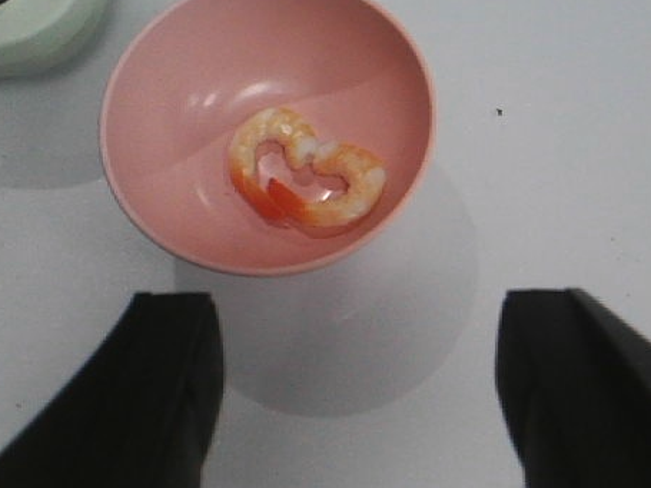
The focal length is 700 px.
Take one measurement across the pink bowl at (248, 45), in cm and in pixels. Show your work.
True size ~ 13.2 cm
Opposite edges: (100, 124), (432, 124)
Apparent size = 432 - 100 = 332 px
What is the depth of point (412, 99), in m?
0.298
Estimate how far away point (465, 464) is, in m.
0.282
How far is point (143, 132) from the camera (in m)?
0.302
